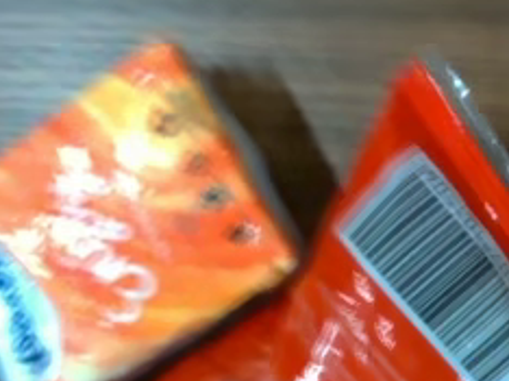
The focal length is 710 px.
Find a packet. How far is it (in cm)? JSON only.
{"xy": [109, 238], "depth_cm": 14.0}
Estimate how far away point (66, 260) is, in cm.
14.3
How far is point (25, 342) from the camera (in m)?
0.150
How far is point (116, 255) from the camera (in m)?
0.140
